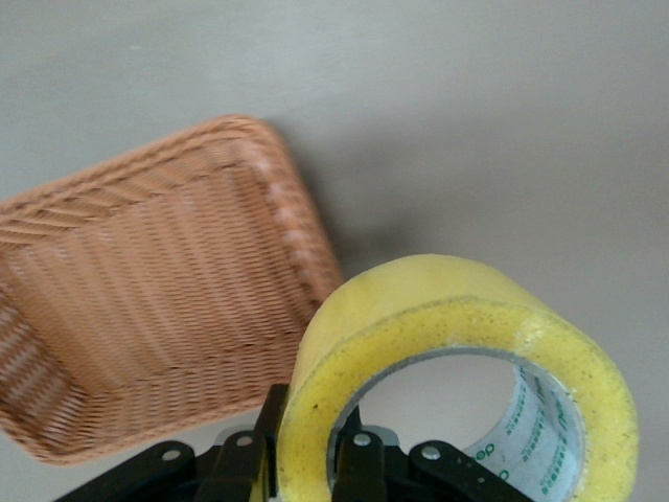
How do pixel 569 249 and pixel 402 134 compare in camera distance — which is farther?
pixel 569 249

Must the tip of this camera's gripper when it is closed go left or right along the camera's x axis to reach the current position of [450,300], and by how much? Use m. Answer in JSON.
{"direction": "right", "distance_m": 0.042}

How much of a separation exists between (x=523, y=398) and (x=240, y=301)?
28.6 cm

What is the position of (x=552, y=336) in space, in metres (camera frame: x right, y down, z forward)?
(0.061, 0.023, 0.115)

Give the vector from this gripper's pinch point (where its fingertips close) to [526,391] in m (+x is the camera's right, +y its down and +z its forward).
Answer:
(0.090, -0.005, 0.006)

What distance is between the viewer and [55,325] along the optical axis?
1.309 feet

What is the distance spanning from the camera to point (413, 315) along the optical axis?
0.114 m

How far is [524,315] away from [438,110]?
0.898 ft

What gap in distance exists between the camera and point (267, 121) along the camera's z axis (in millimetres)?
344

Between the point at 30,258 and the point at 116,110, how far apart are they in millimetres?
165

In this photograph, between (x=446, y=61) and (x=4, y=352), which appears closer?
(x=446, y=61)

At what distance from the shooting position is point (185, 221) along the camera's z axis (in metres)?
0.367

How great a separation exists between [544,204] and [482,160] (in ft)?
0.251

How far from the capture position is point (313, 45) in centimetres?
32.3

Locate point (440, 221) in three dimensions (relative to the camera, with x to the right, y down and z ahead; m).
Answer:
(0.097, -0.032, 0.382)

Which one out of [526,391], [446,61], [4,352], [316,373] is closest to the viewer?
[316,373]

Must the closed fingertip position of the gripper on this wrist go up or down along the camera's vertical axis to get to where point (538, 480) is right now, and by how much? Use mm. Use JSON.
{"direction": "down", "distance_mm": 19}

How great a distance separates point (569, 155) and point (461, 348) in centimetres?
32.4

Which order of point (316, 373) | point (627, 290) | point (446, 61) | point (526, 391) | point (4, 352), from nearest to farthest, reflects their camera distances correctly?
point (316, 373), point (526, 391), point (446, 61), point (4, 352), point (627, 290)

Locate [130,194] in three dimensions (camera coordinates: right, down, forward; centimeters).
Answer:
(-17.5, -5.2, 34.0)

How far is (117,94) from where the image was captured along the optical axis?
0.330m

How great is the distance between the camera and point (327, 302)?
0.517 ft

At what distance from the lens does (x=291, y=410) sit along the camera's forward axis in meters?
0.124

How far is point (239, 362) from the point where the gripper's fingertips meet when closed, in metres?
0.261

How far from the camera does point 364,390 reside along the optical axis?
12.1cm

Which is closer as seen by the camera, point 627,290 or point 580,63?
point 580,63

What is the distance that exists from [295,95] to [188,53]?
9.0 cm
